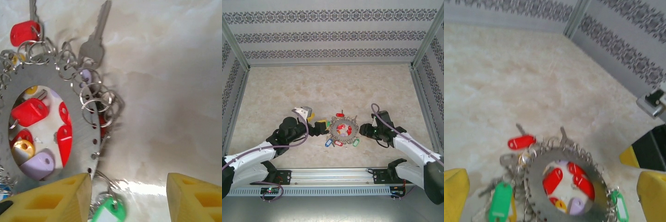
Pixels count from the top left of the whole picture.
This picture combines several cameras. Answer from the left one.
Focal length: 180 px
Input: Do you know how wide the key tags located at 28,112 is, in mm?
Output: approx. 22 mm
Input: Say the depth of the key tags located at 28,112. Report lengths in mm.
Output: approx. 169 mm
